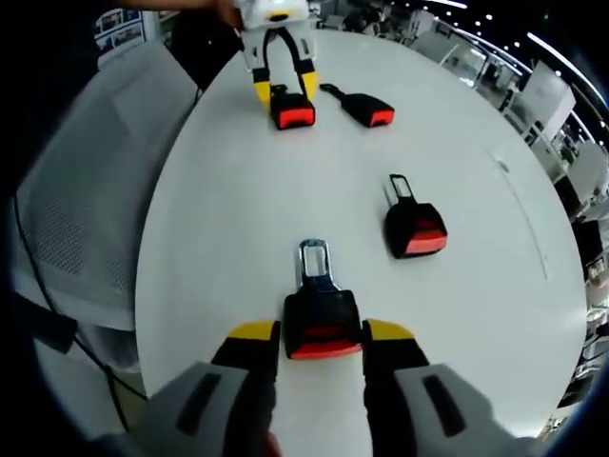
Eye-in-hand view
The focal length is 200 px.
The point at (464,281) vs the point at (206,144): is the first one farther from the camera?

no

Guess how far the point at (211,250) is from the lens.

Looks like 15.5 centimetres.

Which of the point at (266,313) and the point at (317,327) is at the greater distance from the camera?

It's the point at (266,313).

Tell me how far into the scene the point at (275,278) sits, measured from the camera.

Around 15.0 centimetres.

